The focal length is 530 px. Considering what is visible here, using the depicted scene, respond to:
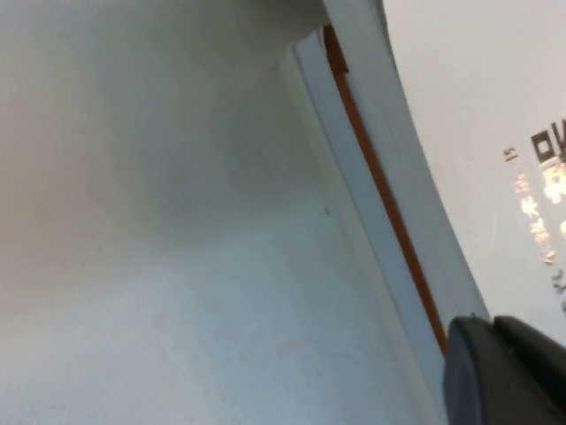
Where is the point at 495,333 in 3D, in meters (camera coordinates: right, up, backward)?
(0.040, -0.021, -0.101)

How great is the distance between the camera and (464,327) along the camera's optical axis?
0.344 feet

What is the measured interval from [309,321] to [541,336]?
10.3cm

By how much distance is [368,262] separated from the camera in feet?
0.682

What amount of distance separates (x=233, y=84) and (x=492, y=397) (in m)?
0.150

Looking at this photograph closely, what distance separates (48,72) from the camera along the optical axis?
0.552 feet

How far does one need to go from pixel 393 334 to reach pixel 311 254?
46 millimetres

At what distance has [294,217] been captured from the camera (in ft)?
0.656

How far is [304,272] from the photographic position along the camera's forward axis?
19.8 centimetres

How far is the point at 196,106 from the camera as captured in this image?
0.190 meters

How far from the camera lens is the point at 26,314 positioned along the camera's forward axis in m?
0.153

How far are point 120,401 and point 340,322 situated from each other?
0.272 feet

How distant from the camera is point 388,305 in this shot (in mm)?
206

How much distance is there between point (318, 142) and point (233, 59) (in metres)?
0.045

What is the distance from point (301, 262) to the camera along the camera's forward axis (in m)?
0.198

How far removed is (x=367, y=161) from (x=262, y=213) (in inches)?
1.65

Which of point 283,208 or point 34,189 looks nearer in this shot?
point 34,189

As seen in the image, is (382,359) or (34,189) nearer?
(34,189)

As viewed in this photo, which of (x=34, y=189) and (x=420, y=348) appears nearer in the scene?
(x=34, y=189)

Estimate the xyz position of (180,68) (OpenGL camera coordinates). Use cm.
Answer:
(-3.5, 5.3, -19.0)

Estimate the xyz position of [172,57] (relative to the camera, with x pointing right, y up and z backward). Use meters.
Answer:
(-0.038, 0.057, -0.189)
